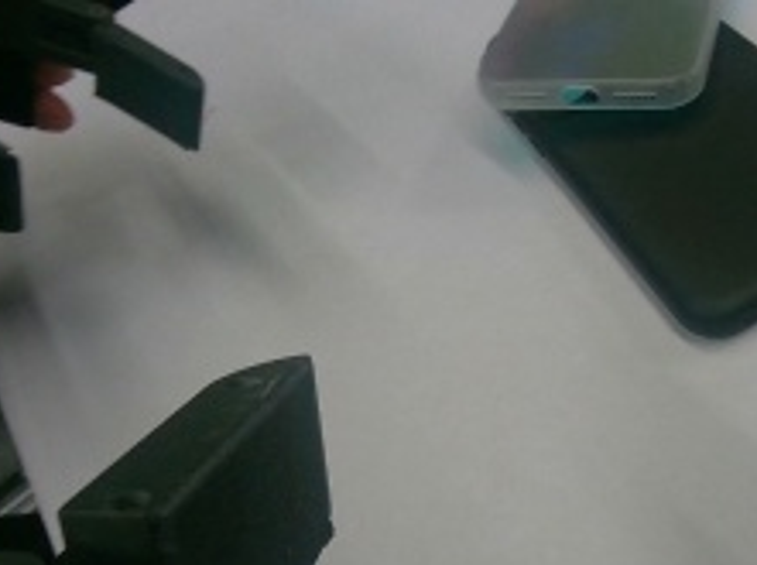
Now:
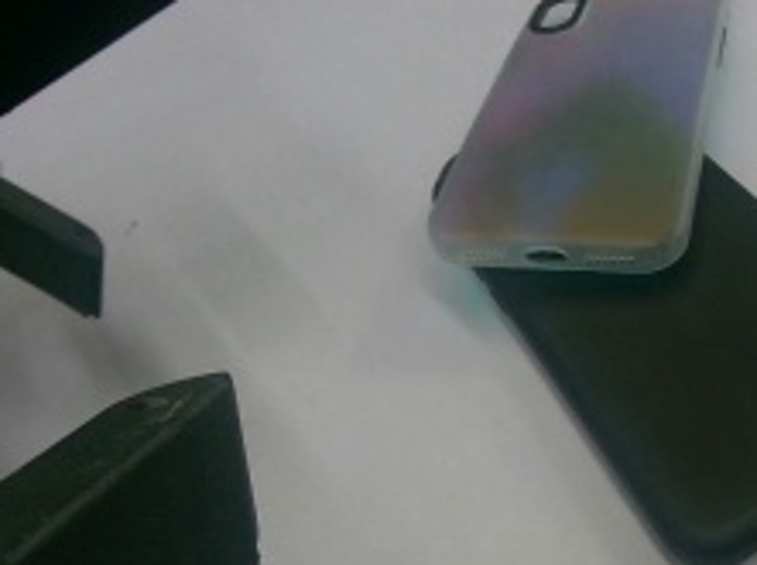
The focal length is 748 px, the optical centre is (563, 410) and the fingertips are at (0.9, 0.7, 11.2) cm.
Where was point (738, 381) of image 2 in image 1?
[743, 190]
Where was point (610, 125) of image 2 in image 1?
out of view
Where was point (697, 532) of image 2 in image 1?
[702, 303]
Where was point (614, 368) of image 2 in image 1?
[637, 186]
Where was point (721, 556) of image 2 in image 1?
[723, 323]
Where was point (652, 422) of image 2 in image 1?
[667, 225]
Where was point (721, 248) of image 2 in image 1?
[733, 94]
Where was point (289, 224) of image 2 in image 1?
[352, 101]
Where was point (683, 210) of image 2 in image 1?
[700, 54]
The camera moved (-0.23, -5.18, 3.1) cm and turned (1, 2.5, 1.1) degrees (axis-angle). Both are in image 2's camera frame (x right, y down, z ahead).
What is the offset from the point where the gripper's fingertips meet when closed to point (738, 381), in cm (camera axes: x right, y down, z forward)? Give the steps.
Match in image 1: (743, 190)
Lens distortion: small
With the camera's turn undone = (743, 190) rotated by (-1, -2.5, -1.1) degrees = (704, 203)
Shift in y = 203 - 381 = -178 px
Pixels from centre = 203 - 410 = -207 px
Depth = (focal length * move down - pixels from centre * move ahead) / shift = (748 * (-5.18) - (-207) * 3.1) / (-178) = (-3874.64 - (-641.7)) / (-178) = -3232.94 / (-178) = 18.2 cm
Right of the camera = (x - centre x) * depth / focal length = (738 - 563) * 18.2 / 748 = 4.3 cm
Down from the camera = (y - centre y) * depth / focal length = (381 - 410) * 18.2 / 748 = -0.7 cm
From the fingertips = (right, down, depth) - fingertips = (4.3, -0.7, 18.2) - (0.9, 0.7, 11.2) = (3.4, -1.4, 7.0) cm
Between the fingers? no
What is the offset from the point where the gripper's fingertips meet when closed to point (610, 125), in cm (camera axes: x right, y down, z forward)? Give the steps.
Match in image 1: out of view, so can't triangulate
Depth by eye: about 22.4 cm
Right of the camera = (x - centre x) * depth / focal length = (610 - 563) * 22.4 / 748 = 1.4 cm
Down from the camera = (y - centre y) * depth / focal length = (125 - 410) * 22.4 / 748 = -8.5 cm
From the fingertips = (right, down, depth) - fingertips = (1.4, -8.5, 22.4) - (0.9, 0.7, 11.2) = (0.5, -9.2, 11.2) cm
Between the fingers? no
